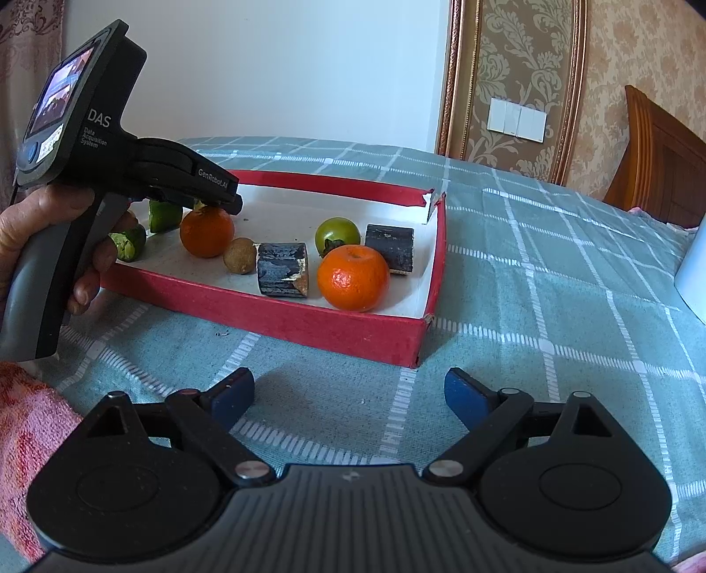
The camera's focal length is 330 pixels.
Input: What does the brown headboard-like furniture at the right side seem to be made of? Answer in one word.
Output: Wood
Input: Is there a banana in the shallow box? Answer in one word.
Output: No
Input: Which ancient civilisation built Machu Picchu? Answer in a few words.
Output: The Inca
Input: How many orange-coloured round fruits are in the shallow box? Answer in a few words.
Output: Two orange fruits
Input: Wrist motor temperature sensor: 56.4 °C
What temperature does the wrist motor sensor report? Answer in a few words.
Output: 56.4 °C
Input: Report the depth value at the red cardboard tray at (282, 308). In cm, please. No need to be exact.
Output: 16 centimetres
